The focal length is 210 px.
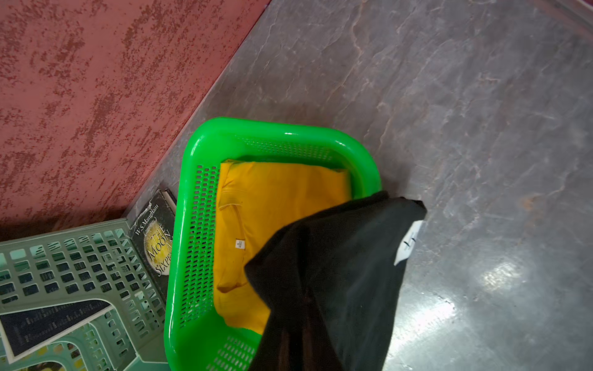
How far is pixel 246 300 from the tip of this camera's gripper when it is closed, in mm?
305

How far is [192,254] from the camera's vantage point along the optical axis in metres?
0.333

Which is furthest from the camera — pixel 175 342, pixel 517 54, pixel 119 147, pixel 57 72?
pixel 119 147

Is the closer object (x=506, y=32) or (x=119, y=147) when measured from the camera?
(x=506, y=32)

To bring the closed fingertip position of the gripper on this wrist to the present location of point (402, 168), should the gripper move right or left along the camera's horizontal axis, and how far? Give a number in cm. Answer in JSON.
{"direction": "right", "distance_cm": 15.1}

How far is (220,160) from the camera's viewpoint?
340 millimetres

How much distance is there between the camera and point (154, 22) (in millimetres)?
290

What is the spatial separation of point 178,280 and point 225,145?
205mm

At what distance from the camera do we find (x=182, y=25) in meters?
0.316

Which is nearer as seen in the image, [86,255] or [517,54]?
[517,54]

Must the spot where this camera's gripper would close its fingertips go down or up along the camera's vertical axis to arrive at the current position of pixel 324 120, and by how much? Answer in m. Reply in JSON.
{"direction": "up", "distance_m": 0.140}

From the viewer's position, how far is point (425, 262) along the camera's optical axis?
278 mm

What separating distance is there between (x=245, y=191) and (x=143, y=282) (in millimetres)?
318

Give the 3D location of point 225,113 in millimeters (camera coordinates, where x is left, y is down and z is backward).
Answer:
(128, -121, -393)

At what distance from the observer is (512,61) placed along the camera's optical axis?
24.1cm

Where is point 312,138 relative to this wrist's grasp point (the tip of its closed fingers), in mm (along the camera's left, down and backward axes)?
(-22, -97, -141)

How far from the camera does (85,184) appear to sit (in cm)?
41.0

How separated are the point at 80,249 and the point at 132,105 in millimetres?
286

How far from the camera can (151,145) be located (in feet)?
1.464

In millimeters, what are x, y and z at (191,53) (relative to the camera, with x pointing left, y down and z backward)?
(173, -206, -355)

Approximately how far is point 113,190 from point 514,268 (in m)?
0.709

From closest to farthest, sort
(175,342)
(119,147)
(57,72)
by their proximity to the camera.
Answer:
(57,72), (175,342), (119,147)

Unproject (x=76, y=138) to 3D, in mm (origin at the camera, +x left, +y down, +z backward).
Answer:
(350, -66, -335)

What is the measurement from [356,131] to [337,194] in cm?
9.2

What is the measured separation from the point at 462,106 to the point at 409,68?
80 mm

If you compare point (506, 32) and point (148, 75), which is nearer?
point (506, 32)

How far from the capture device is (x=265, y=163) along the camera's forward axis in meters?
0.346
